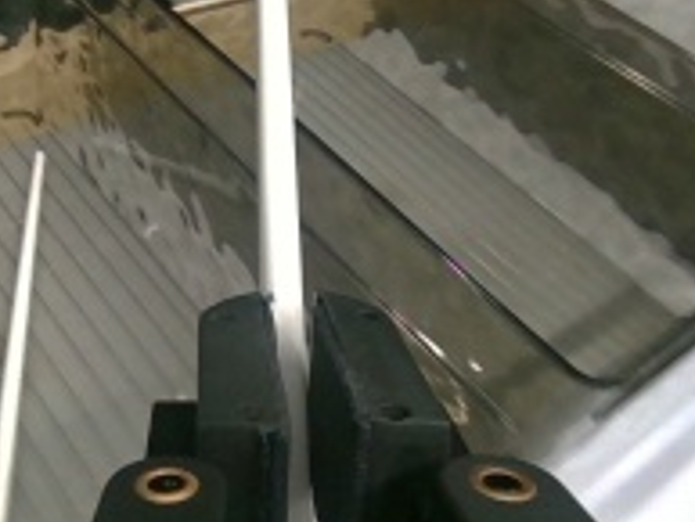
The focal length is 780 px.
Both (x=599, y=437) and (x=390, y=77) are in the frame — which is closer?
(x=599, y=437)

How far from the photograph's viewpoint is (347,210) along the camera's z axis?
252mm

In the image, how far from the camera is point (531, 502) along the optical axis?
7.0 centimetres

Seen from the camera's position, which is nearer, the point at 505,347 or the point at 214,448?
the point at 214,448

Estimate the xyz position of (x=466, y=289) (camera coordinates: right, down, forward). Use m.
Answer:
(0.032, 0.008, 0.229)

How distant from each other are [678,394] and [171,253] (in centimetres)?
20.6

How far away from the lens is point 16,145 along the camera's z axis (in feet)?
1.057

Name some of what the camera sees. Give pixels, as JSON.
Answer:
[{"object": "white chopstick", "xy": [271, 95]}]

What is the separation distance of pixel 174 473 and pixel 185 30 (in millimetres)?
240

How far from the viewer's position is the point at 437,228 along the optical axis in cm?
36.2

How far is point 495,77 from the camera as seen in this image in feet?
1.342

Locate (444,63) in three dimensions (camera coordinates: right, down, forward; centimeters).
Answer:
(4.8, -10.2, 42.5)

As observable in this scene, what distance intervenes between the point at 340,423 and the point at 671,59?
12.97 inches

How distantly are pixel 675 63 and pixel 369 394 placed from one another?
32.7 centimetres

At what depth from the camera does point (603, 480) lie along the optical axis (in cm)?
28.9

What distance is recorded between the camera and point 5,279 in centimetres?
27.4

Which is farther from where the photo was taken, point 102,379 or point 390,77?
point 390,77

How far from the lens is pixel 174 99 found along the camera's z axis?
0.836ft
